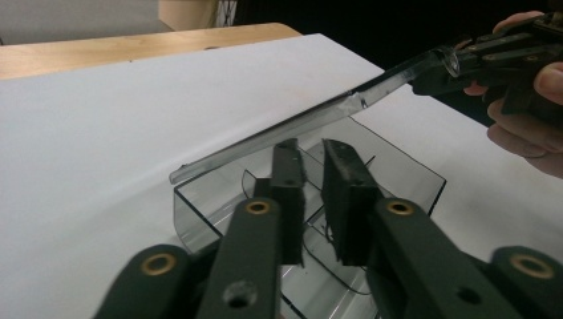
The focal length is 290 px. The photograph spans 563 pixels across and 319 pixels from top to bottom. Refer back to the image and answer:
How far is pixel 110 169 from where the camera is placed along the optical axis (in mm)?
211

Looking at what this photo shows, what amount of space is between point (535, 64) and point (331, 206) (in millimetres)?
190

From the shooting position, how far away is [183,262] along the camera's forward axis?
60 millimetres

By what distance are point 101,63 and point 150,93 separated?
109 mm

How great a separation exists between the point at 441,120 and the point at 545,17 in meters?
0.247

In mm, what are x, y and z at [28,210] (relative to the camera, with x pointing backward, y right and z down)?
(-173, -153, 31)

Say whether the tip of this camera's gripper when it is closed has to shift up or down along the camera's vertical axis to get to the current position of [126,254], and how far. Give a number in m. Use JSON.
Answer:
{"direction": "down", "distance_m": 0.050}

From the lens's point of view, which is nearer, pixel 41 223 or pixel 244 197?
pixel 41 223

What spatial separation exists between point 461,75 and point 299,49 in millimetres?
339

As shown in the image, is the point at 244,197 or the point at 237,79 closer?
the point at 244,197

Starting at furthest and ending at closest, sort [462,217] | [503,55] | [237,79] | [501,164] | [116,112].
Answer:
1. [501,164]
2. [237,79]
3. [462,217]
4. [116,112]
5. [503,55]

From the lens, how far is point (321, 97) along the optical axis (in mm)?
390

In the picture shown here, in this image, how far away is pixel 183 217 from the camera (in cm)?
16.4

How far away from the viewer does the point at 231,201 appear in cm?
22.0

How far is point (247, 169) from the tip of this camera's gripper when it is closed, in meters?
0.135

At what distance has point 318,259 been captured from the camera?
0.661ft

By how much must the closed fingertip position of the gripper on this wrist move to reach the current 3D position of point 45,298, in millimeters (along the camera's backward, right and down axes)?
(-31, -129, 64)

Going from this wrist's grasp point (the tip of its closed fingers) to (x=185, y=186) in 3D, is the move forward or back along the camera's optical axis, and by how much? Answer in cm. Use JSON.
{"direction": "forward", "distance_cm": 5.3}

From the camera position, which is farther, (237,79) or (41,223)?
(237,79)

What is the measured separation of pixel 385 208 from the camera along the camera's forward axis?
74mm

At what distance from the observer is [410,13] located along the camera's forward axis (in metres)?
0.824

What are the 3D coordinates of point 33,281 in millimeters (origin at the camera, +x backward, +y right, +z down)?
(-148, -127, 63)

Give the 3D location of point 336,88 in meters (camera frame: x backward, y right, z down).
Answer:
(-0.423, 0.083, -0.104)

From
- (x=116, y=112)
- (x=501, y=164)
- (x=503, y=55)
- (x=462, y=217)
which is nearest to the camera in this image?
(x=503, y=55)

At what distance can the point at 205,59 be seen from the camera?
1.238ft

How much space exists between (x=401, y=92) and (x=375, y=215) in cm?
46.6

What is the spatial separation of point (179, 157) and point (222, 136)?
0.049 m
